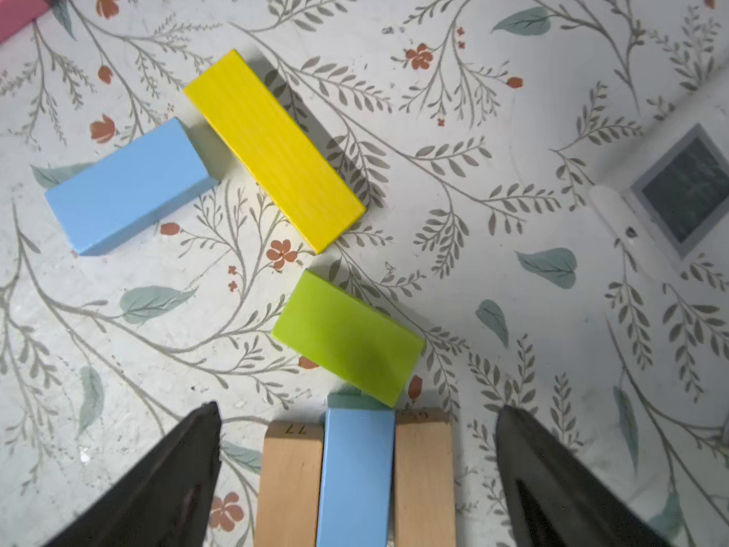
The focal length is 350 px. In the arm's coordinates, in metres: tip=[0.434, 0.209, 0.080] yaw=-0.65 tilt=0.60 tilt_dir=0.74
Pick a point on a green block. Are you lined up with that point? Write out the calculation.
Green block: pixel (328, 326)
Where the gripper would land if lowered straight down: (350, 371)
Gap right in the image: about -0.010 m
Gap up in the image: about 0.018 m
Image right, in the arm's axes = (cos(yaw), sin(yaw)) = (cos(-0.65), sin(-0.65)) = (0.796, -0.605)
Image up, in the arm's axes = (-sin(yaw), cos(yaw)) = (0.605, 0.796)
Move = gap right * image right + gap up * image up = -0.010 * (0.796, -0.605) + 0.018 * (0.605, 0.796) = (0.003, 0.020) m
Goal = tip + move = (0.434, 0.209) + (0.003, 0.020) = (0.437, 0.229) m
Distance to move = sqrt(0.003^2 + 0.020^2) = 0.02022 m
Lined up (within 0.02 m)? 0.02022 >= 0.02, so no
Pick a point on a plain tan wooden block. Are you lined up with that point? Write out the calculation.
Plain tan wooden block: pixel (293, 441)
Where the gripper would land if lowered straight down: (350, 371)
Gap right in the image: about -0.023 m
Gap up in the image: about -0.026 m
Image right, in the arm's axes = (cos(yaw), sin(yaw)) = (cos(-0.65), sin(-0.65)) = (0.796, -0.605)
Image up, in the arm's axes = (-sin(yaw), cos(yaw)) = (0.605, 0.796)
Move = gap right * image right + gap up * image up = -0.023 * (0.796, -0.605) + (-0.026) * (0.605, 0.796) = (-0.034, -0.007) m
Goal = tip + move = (0.434, 0.209) + (-0.034, -0.007) = (0.400, 0.202) m
Distance to move = sqrt((-0.034)^2 + (-0.007)^2) = 0.035 m
Lined up (within 0.02 m)? 0.035 >= 0.02, so no
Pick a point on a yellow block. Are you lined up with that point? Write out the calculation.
Yellow block: pixel (230, 97)
Where the gripper would land if lowered straight down: (350, 371)
Gap right in the image: about -0.054 m
Gap up in the image: about 0.109 m
Image right, in the arm's axes = (cos(yaw), sin(yaw)) = (cos(-0.65), sin(-0.65)) = (0.796, -0.605)
Image up, in the arm's axes = (-sin(yaw), cos(yaw)) = (0.605, 0.796)
Move = gap right * image right + gap up * image up = -0.054 * (0.796, -0.605) + 0.109 * (0.605, 0.796) = (0.023, 0.119) m
Goal = tip + move = (0.434, 0.209) + (0.023, 0.119) = (0.457, 0.328) m
Distance to move = sqrt(0.023^2 + 0.119^2) = 0.121 m
Lined up (within 0.02 m)? 0.121 >= 0.02, so no
